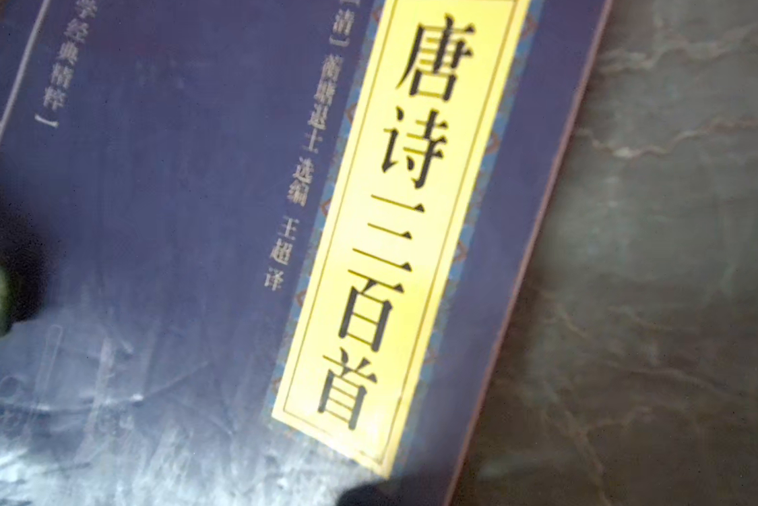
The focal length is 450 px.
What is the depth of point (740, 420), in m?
0.08
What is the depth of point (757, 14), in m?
0.08
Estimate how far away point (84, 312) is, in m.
0.12
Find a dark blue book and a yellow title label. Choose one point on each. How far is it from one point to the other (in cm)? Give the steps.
Dark blue book: pixel (279, 90), depth ≈ 10.6 cm
Yellow title label: pixel (449, 29), depth ≈ 9.5 cm
Offset across the image ≈ 3.9 cm
Depth offset = 10.6 - 9.5 = 1.1 cm
Straight-line distance = √(offset across the image² + depth offset²) = √(3.9² + 1.1²) = 4.1 cm
